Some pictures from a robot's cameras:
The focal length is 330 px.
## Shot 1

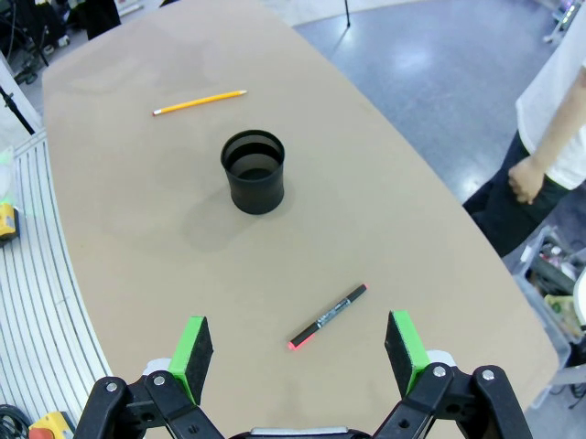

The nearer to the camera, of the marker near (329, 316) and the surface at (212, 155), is the marker near (329, 316).
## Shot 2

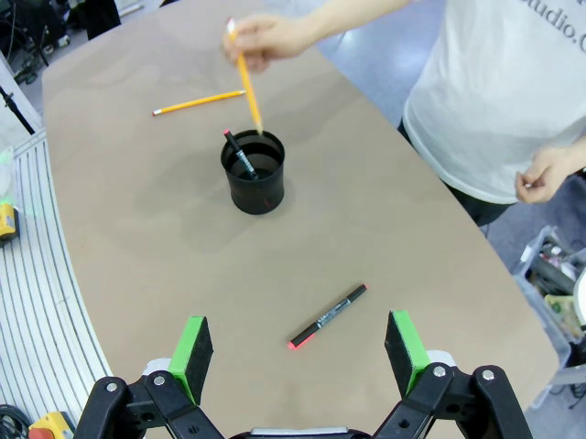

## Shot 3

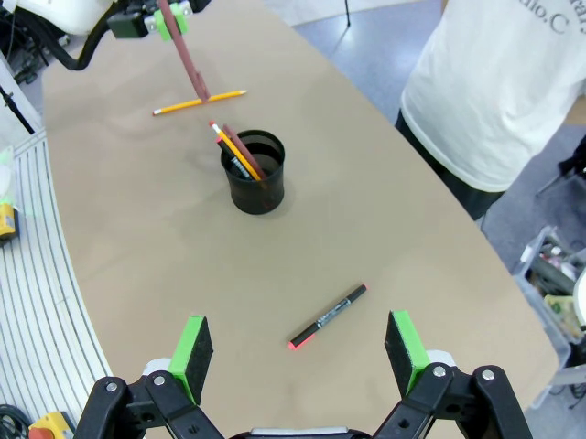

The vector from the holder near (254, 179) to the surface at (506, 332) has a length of 45.2 cm.
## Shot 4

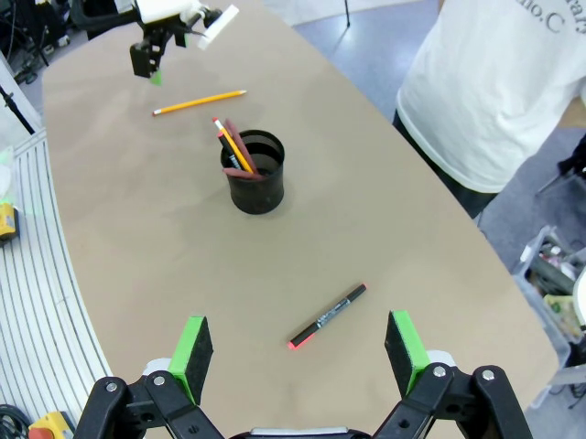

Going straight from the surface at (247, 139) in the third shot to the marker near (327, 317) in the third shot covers 26.1 cm.
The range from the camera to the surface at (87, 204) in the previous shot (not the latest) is 49.0 cm.
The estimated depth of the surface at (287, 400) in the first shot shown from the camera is 39.3 cm.
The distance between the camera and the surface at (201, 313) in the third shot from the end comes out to 43.3 cm.
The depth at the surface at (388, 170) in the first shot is 53.1 cm.
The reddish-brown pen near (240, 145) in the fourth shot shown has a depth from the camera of 42.2 cm.
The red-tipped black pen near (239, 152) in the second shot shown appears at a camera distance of 41.4 cm.
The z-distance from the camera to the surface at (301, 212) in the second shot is 49.6 cm.
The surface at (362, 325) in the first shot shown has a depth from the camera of 43.4 cm.
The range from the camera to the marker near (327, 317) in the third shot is 42.7 cm.
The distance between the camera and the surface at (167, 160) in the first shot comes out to 52.6 cm.
